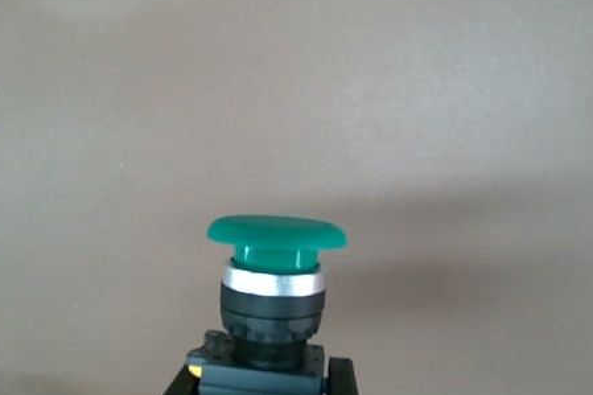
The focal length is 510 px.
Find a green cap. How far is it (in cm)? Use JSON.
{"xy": [278, 245], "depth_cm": 13.5}
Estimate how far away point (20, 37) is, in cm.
52.7
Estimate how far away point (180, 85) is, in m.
0.493
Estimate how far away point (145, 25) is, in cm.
49.4
